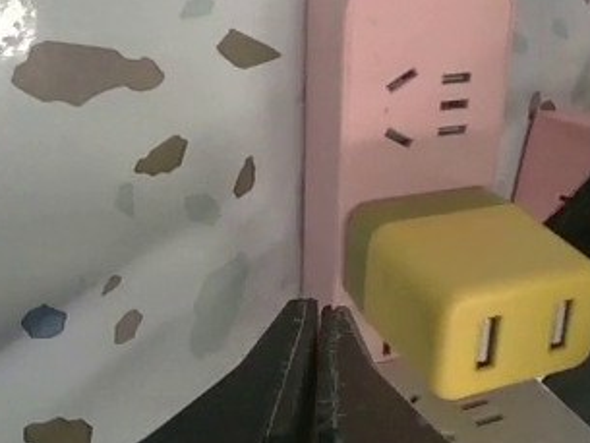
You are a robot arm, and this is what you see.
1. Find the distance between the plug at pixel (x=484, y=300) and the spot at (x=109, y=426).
Roughly 9.4 cm
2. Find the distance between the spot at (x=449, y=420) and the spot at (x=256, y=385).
Roughly 9.0 cm
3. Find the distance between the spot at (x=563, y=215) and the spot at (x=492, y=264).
Roughly 5.2 cm
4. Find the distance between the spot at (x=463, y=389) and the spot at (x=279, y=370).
Roughly 5.8 cm
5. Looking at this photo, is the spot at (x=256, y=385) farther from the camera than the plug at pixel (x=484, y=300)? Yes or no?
No
